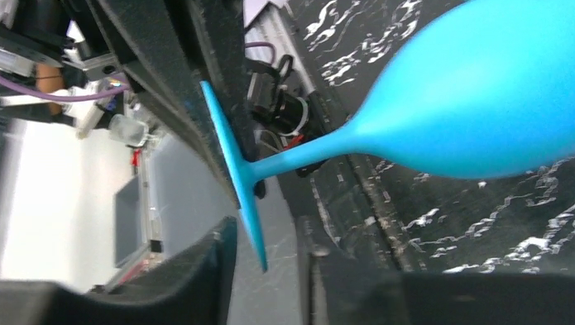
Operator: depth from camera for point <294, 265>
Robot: 515 mm.
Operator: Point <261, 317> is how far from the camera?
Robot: 534 mm.
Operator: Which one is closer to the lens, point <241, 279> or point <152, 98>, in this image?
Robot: Point <152, 98>.
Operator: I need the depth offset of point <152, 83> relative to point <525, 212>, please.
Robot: -179 mm.
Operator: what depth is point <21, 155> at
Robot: 2231 mm.
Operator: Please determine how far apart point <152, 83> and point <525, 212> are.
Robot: 342 mm.
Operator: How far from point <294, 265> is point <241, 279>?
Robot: 122 mm.
